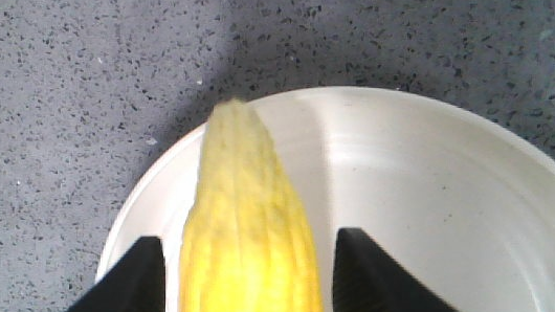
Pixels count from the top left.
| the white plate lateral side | right |
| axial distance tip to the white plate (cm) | 4.6 |
